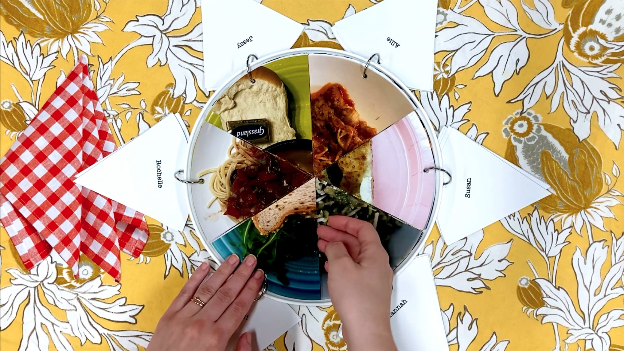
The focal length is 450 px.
Q: What's the camera's distance to the triangular paper page near (147, 174)? A rough figure will do.
A: 50 centimetres
Q: Depth estimate for the white paper triangle near (483, 187), please. A rough figure will do.
A: 50 centimetres
Q: Tell me how far it is between the photo of spaghetti with tomato sauce near (251, 180) and the triangular paper page near (147, 174). A rough figure will do.
A: 12 centimetres
Q: what depth is the photo of spaghetti with tomato sauce near (251, 180) at
A rough figure will do.
A: 49 centimetres
Q: What distance separates the point at (86, 6) from the camera? A rough figure will do.
A: 51 centimetres
